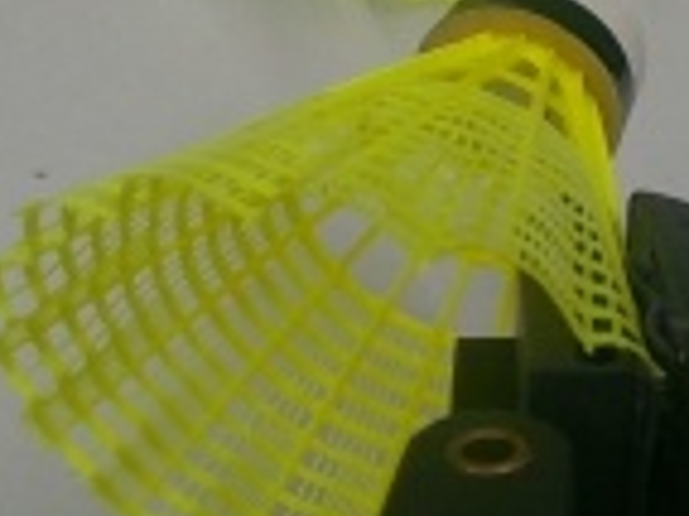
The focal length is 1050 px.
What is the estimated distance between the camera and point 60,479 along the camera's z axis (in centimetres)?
15.1

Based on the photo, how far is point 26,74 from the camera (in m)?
0.192

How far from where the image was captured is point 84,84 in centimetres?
19.1

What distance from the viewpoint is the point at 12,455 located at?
15.2 cm

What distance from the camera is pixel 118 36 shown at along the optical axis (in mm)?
198

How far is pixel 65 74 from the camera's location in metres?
0.192

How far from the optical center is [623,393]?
79 millimetres

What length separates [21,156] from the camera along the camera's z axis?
181mm
